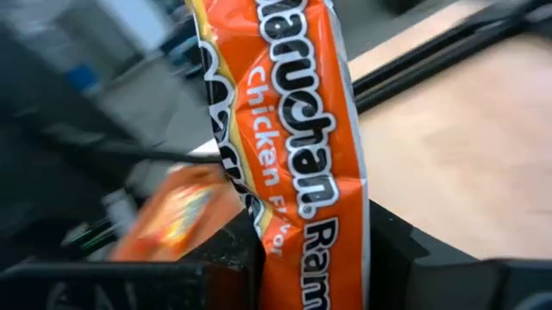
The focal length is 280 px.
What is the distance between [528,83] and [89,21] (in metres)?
4.943

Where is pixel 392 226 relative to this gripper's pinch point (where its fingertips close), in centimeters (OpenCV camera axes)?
(2.1, 0.0, -3.4)

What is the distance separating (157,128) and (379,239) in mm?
3618

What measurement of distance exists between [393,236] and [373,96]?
0.437 m

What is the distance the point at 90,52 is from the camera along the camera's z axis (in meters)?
3.849

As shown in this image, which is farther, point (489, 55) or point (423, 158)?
point (489, 55)

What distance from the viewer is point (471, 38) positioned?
17.06 inches

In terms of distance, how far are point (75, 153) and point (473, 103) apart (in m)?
0.617

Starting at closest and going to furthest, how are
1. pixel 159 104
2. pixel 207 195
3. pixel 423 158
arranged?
1. pixel 423 158
2. pixel 207 195
3. pixel 159 104

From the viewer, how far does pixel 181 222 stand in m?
0.416

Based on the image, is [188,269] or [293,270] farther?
[293,270]

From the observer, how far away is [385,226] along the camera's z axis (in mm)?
75

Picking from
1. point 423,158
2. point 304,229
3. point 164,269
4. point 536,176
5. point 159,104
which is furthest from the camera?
point 159,104

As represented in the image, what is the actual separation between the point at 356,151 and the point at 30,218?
2.470 feet

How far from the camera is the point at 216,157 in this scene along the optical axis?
1.705ft

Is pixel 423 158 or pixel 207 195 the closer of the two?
pixel 423 158

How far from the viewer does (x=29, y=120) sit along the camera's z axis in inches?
16.78

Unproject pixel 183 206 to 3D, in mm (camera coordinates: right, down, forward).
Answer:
(-149, 79, 442)

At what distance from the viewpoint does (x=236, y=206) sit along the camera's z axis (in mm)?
490

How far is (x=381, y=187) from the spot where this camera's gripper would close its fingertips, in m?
0.283

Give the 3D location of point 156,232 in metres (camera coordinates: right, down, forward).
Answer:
(-0.185, 0.117, 0.427)

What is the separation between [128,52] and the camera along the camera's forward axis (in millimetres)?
4222

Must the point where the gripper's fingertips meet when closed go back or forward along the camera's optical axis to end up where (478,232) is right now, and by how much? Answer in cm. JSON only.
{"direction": "forward", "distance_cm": 16.3}

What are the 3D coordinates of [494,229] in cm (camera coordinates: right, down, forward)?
(21.0, 7.1, 26.7)

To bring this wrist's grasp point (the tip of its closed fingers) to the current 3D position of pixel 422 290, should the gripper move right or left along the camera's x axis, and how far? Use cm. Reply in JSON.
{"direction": "right", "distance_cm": 1.9}

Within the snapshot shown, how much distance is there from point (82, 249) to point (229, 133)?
76.4 centimetres

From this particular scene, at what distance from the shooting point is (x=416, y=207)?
1.055 feet
